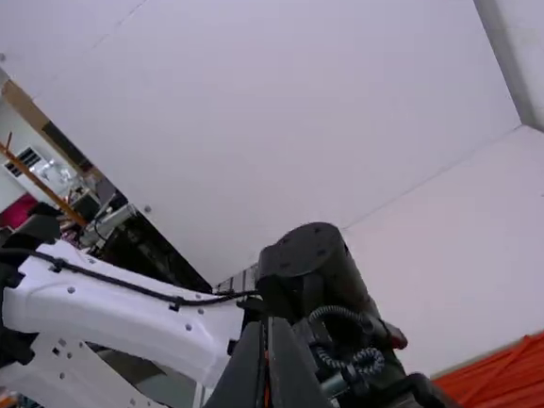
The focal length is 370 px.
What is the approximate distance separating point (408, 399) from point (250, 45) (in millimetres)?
618

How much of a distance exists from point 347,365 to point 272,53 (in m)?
0.607

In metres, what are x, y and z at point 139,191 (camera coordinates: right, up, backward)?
(-0.288, 0.026, -0.794)

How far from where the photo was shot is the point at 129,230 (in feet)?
6.810

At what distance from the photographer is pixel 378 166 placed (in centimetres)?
78.6

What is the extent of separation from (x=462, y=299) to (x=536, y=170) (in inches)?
11.40

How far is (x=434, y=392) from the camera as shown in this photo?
0.206m

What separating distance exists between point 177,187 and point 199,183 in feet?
0.161

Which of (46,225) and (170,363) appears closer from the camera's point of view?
(170,363)

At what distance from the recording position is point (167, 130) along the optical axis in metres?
0.732

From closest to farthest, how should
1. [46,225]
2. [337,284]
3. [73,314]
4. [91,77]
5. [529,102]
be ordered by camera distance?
[337,284], [73,314], [46,225], [91,77], [529,102]

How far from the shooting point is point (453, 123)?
0.749 metres

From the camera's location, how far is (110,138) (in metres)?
0.736

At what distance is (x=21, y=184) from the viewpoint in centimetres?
356.7

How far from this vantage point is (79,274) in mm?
289

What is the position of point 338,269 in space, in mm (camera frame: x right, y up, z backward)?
(45, -44, -249)

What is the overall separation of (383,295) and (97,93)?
2.102 feet

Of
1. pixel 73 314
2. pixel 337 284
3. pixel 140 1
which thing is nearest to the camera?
pixel 337 284

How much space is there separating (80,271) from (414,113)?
26.24 inches

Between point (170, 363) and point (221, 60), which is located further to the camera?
point (221, 60)

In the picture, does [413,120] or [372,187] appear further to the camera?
[372,187]

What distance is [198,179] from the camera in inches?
30.94

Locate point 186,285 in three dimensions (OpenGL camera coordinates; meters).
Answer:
(-0.523, -0.499, -2.240)
